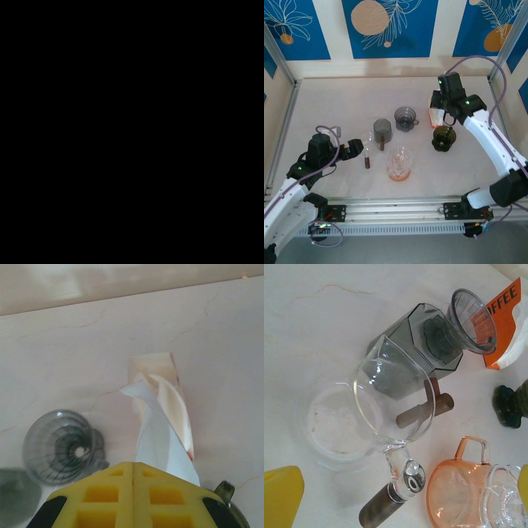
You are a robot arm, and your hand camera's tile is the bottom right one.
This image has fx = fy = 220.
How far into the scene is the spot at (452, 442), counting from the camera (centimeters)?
33.9 centimeters

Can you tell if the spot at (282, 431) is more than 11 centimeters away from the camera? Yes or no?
yes

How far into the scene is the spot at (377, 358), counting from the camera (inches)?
7.6 inches

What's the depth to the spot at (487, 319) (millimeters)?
358 millimeters

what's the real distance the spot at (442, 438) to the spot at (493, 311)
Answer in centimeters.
29.5 centimeters

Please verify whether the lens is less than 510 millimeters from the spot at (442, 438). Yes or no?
yes

